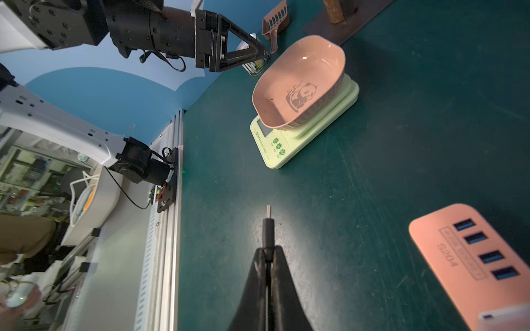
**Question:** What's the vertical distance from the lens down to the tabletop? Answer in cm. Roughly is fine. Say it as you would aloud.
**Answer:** Twenty-five centimetres

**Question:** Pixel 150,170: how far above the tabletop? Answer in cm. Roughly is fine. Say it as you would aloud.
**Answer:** Seven centimetres

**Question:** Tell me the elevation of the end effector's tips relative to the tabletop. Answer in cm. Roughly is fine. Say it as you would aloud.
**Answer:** Sixteen centimetres

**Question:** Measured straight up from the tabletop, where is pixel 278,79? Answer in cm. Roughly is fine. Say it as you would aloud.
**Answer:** Five centimetres

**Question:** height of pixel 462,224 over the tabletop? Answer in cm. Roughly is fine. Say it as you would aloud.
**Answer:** Three centimetres

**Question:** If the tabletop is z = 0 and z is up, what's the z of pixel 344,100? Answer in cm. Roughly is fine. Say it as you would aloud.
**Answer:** Two centimetres

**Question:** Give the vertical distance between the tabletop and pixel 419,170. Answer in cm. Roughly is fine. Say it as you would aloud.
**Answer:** Zero centimetres

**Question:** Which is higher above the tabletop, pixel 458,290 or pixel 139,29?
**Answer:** Pixel 139,29

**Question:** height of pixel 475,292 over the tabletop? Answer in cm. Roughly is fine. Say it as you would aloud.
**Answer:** Three centimetres

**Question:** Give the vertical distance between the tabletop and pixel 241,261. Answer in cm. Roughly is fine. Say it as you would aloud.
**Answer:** Zero centimetres

